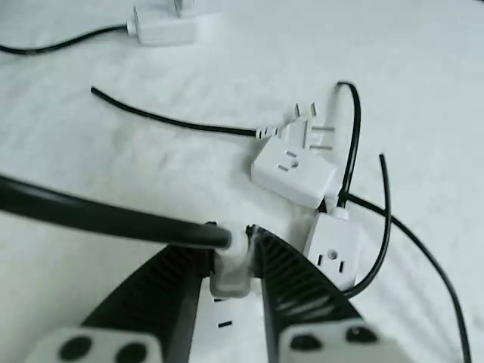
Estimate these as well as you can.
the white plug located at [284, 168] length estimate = 4.8 cm
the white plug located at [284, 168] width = 3.4 cm
